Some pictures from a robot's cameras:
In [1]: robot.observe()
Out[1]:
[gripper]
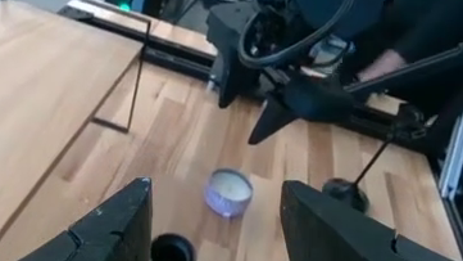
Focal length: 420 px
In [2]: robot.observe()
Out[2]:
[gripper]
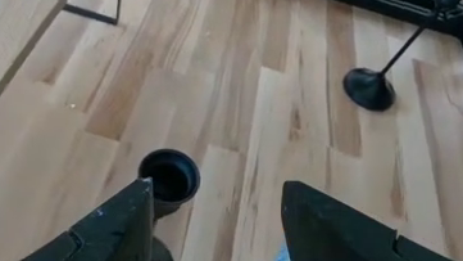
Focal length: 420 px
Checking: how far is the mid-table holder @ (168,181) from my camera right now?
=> Close to 22.5 cm.
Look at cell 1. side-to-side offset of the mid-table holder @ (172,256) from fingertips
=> Estimate: 1.6 cm left.
